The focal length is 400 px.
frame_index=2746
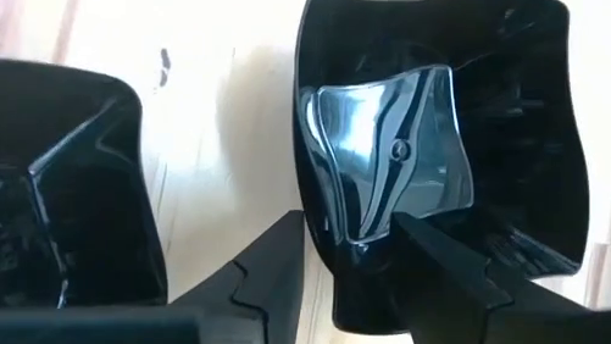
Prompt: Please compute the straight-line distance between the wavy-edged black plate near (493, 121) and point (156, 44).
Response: 99mm

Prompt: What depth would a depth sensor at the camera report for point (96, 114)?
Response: 85mm

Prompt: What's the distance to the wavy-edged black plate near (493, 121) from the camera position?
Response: 115mm

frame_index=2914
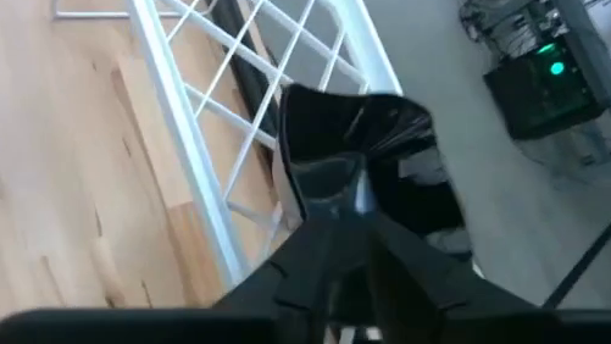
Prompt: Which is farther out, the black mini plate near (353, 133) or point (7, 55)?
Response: point (7, 55)

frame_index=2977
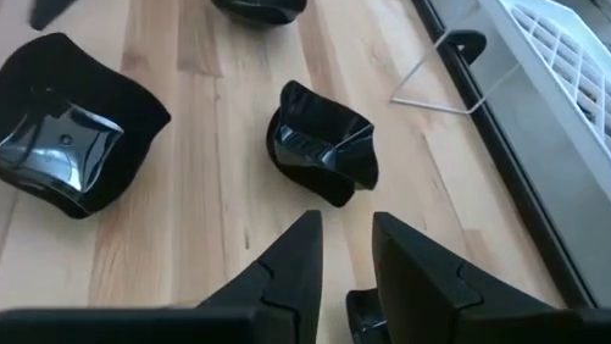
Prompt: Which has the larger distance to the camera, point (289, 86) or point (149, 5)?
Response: point (149, 5)

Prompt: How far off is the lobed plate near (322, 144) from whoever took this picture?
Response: 336mm

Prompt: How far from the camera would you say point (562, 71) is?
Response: 307mm

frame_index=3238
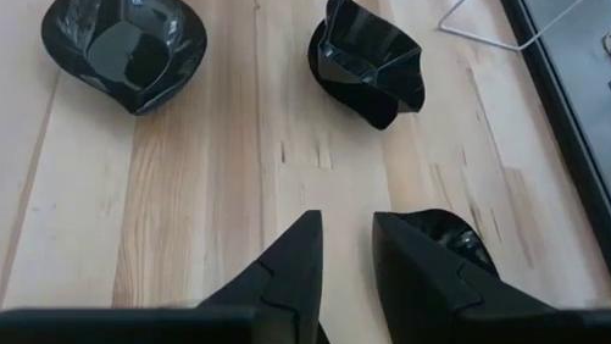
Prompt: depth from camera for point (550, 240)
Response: 345mm

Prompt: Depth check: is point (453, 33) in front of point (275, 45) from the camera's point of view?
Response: no

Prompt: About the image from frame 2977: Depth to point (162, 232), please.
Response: 260mm

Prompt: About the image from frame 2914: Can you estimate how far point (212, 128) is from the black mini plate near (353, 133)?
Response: 209mm

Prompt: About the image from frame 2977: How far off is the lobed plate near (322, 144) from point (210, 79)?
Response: 116mm

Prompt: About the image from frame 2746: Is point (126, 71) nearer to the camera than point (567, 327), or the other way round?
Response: point (567, 327)

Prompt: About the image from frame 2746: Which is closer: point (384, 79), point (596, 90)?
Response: point (384, 79)

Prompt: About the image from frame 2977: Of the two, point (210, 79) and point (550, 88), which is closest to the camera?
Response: point (550, 88)

